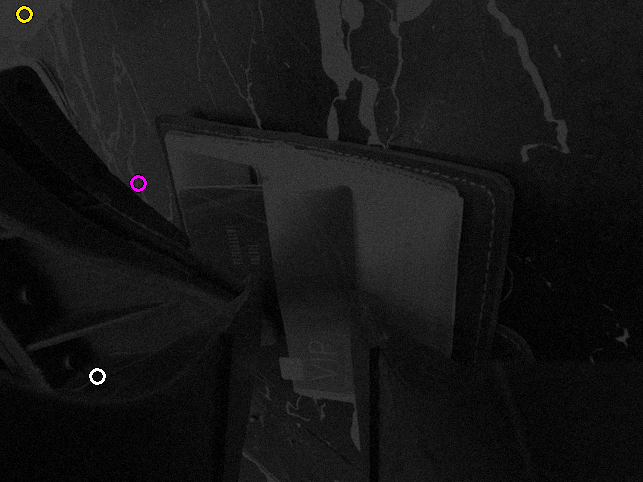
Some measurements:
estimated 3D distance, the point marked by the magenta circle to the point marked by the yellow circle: 5.7 inches
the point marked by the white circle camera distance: 6.2 inches
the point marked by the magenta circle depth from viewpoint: 10.4 inches
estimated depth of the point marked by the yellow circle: 11.6 inches
